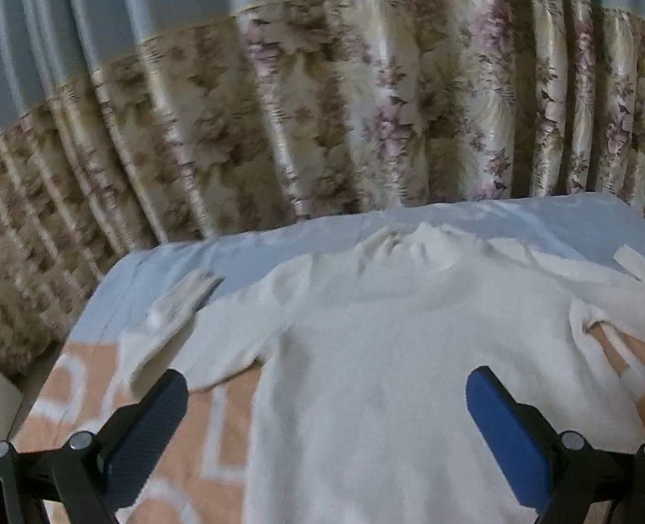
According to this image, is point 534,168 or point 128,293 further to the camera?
point 534,168

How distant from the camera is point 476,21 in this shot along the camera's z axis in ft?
1.484

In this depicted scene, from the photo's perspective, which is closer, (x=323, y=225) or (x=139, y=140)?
(x=323, y=225)

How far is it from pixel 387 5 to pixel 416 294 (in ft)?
1.544

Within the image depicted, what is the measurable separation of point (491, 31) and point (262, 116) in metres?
0.499

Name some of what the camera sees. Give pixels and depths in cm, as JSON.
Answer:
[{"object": "orange-and-white patterned blanket", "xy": [193, 459], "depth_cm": 26.8}, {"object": "pale blue sheet", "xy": [243, 256], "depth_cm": 52.4}, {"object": "white sweater", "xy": [380, 404], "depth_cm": 28.7}]

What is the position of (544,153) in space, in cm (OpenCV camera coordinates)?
(46.7, -23.2, 57.5)

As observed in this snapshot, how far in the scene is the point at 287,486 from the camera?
234 mm

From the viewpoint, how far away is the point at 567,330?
0.919 feet

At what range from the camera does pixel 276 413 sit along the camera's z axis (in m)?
0.291

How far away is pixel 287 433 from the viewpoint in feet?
0.903

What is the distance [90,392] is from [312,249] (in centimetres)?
38.4

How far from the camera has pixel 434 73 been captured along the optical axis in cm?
58.7

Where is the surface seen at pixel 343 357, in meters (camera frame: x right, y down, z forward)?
(0.021, 0.098, 0.336)

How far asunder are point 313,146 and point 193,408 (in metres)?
0.563

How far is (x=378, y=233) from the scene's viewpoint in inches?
18.68

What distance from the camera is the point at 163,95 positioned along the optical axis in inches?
21.55
